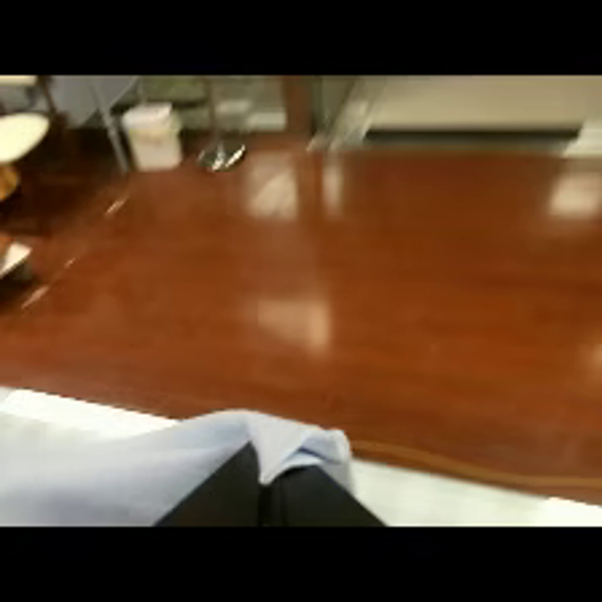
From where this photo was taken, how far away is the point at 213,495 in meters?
0.146
